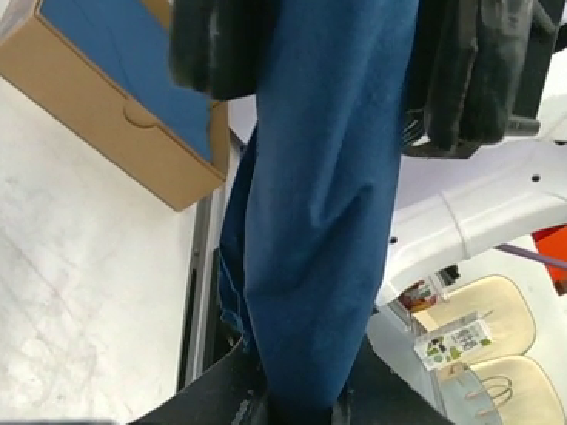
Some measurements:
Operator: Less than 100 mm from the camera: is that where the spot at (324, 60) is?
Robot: yes
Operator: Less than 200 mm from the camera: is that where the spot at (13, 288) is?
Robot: no
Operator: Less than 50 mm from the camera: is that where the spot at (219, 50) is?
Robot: no
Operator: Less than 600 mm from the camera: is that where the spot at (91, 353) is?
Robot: yes
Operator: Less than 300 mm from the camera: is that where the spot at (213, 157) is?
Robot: no
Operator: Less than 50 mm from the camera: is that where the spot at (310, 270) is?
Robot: no
